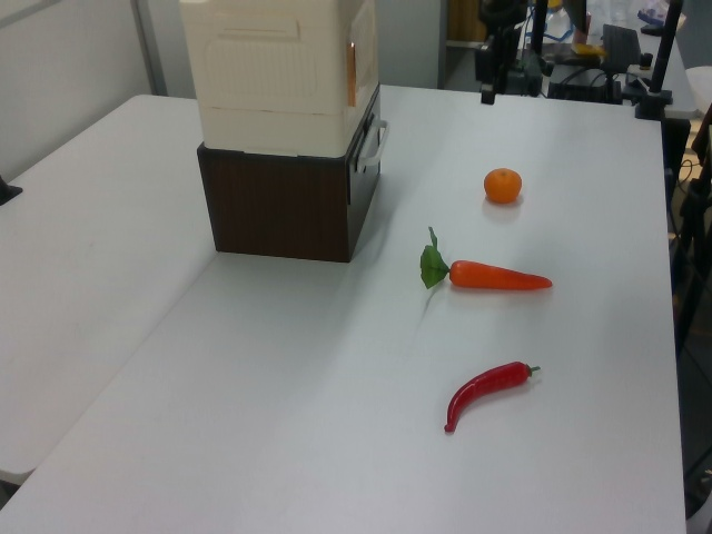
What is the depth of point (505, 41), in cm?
103.3
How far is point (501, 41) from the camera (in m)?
1.03
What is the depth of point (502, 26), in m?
1.01
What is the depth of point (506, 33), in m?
1.04
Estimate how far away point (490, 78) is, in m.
1.04
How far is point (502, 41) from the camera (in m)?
1.04
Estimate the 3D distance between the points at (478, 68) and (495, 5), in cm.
9.2
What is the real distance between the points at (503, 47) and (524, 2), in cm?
6.9
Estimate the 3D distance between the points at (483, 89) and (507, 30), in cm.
9.4
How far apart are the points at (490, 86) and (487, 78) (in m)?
0.03
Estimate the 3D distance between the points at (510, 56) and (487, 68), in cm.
7.6
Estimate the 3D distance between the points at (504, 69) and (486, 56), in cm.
10.2
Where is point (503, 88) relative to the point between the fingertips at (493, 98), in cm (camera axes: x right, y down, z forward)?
1.8, -1.8, 0.6
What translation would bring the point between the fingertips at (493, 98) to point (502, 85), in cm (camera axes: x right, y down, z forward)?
1.5, -2.3, 0.4
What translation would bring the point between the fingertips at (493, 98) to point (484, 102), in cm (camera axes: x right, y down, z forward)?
-1.8, 1.2, -1.8
